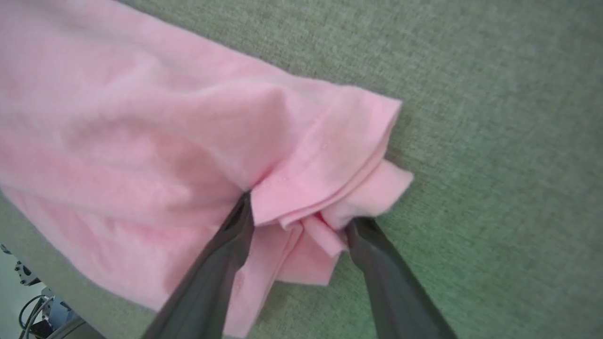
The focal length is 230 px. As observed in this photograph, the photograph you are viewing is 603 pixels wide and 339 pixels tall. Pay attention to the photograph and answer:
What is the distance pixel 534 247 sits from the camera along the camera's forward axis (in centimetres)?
8.3

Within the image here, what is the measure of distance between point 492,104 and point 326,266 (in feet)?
0.288

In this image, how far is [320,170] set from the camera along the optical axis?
8.5cm

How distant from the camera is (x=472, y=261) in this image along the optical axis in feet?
0.286

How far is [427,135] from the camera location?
0.086 m

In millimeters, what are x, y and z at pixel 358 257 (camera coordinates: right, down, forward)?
(20, 31, 83)

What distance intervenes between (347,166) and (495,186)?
0.180 feet

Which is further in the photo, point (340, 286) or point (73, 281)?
point (73, 281)

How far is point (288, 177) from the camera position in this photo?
0.296 ft

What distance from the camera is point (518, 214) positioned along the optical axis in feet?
0.272

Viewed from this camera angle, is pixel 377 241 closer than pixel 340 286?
Yes

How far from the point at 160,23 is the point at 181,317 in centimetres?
11.3

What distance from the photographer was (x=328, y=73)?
8.9 cm

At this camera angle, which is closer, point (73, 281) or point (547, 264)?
point (547, 264)

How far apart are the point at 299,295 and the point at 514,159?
0.100 meters

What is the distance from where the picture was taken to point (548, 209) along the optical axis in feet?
0.266

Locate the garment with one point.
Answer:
[165, 141]

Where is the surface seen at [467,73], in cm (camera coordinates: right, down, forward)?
(6.0, -3.4, 8.2)
